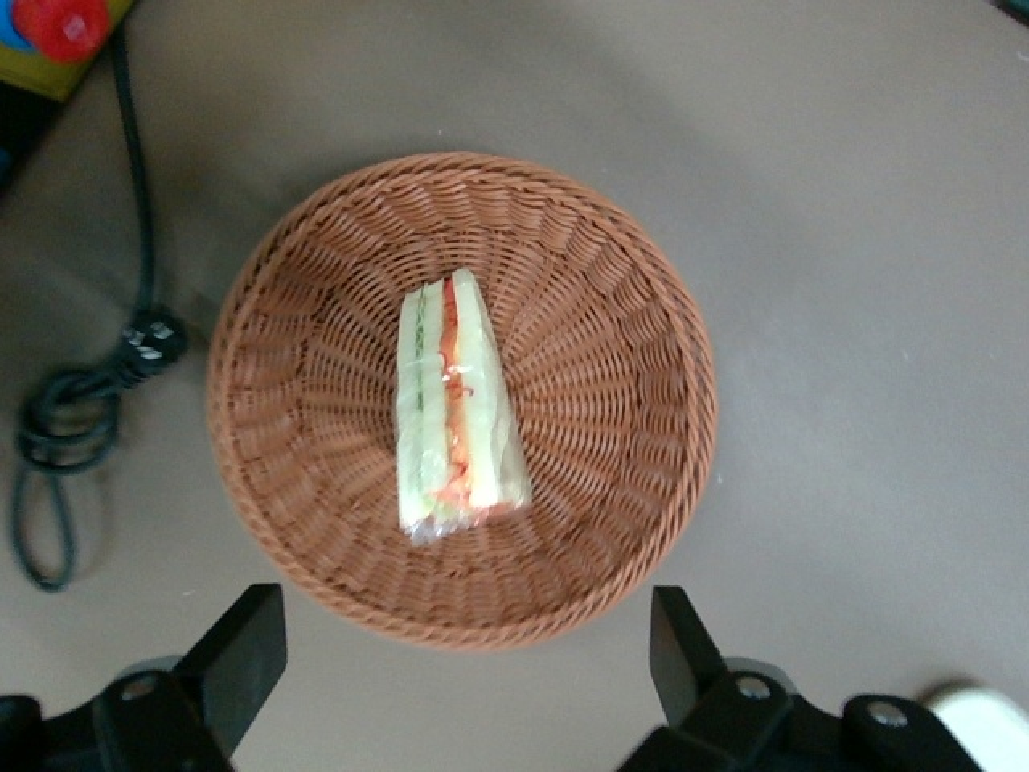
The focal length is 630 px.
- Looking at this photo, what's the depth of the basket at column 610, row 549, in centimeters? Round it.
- approximately 38 cm
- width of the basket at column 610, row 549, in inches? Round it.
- approximately 11 in
